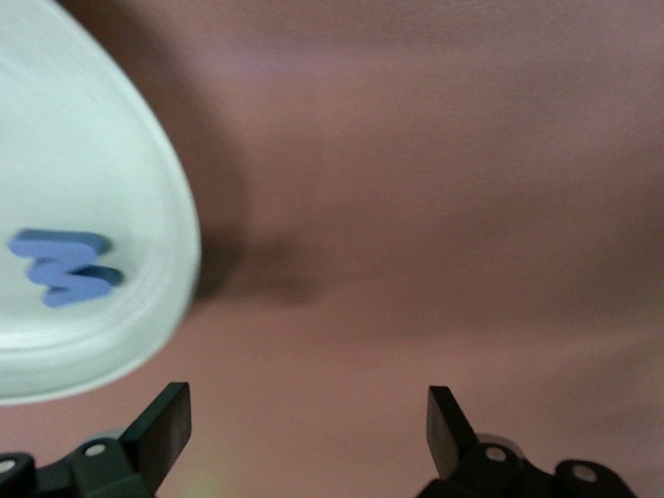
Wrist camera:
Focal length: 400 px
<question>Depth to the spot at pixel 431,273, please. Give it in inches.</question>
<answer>8.6 inches</answer>
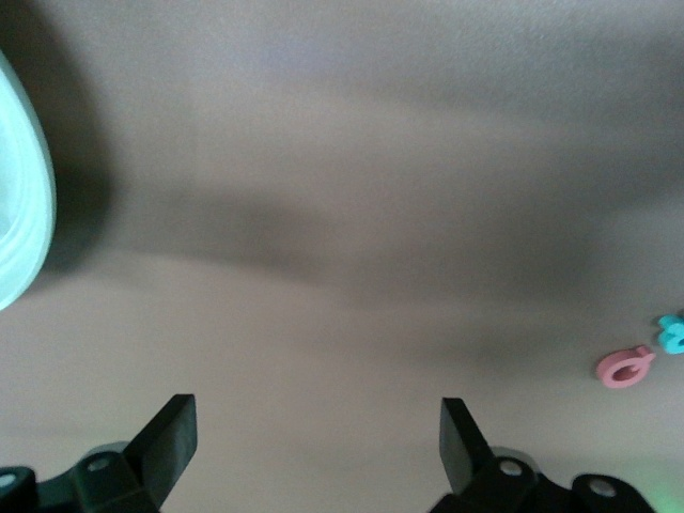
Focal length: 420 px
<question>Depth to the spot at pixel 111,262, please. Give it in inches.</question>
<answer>8.6 inches</answer>
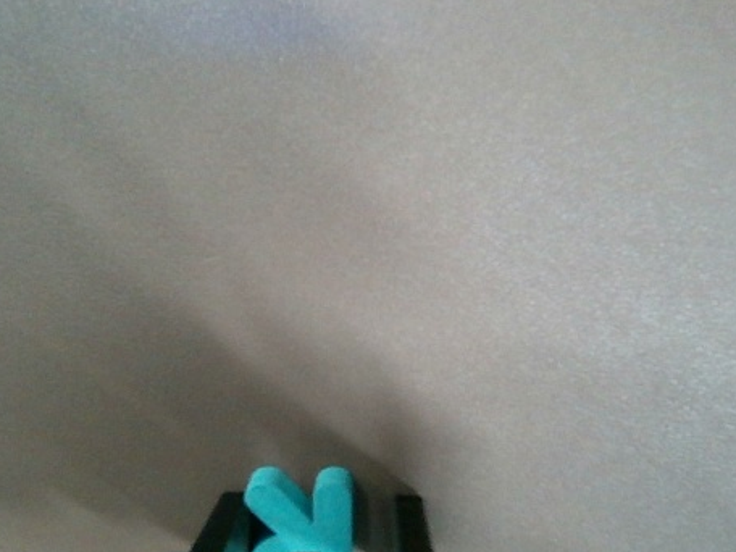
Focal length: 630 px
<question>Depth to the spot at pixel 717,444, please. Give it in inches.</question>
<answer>5.9 inches</answer>
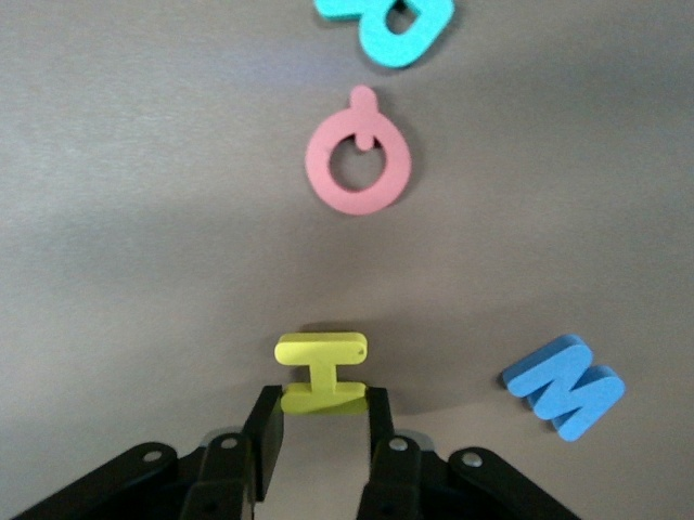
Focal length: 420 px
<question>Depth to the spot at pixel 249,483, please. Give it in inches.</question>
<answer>4.0 inches</answer>
